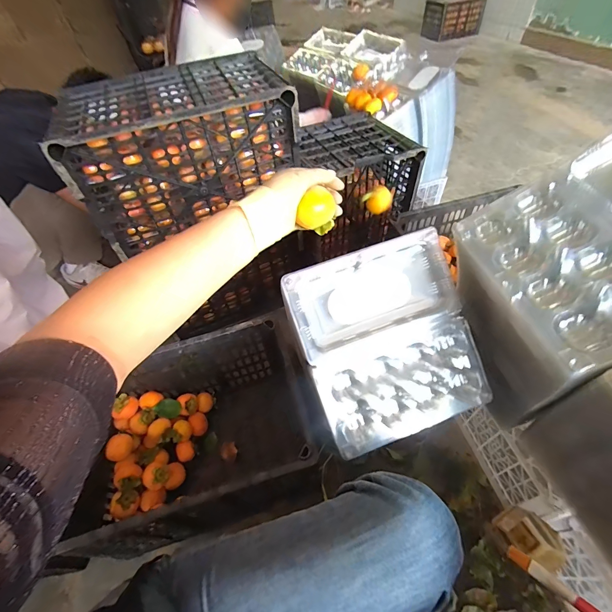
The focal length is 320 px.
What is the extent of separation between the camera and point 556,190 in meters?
0.46

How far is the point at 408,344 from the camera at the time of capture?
50.0cm

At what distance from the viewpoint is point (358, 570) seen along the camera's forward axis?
1.047 feet

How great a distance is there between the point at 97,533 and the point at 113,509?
0.22 metres

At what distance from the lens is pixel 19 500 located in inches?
6.05

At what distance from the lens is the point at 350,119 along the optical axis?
41.08 inches

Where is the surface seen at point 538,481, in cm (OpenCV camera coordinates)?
(47.3, 35.8, 64.6)

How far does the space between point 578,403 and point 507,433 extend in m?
0.31

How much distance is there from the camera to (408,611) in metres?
0.32

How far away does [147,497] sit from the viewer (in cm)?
75.3

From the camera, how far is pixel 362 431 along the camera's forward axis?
499 millimetres

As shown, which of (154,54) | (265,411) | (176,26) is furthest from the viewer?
(154,54)

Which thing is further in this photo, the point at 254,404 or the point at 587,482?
the point at 254,404

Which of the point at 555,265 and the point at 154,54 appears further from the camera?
the point at 154,54

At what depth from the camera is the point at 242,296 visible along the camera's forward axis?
1.14 meters

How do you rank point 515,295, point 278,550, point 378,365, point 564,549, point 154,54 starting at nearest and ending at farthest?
point 278,550 → point 515,295 → point 378,365 → point 564,549 → point 154,54

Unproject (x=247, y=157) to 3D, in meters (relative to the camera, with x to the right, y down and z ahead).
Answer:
(-0.138, -0.351, 0.746)

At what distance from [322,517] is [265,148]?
0.77 meters

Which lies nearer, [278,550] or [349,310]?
[278,550]

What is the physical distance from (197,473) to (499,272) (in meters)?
0.84

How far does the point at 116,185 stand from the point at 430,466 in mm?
1010

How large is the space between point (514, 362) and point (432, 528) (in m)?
0.37

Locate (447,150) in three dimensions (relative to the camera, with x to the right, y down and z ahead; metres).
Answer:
(0.586, -0.643, 1.313)
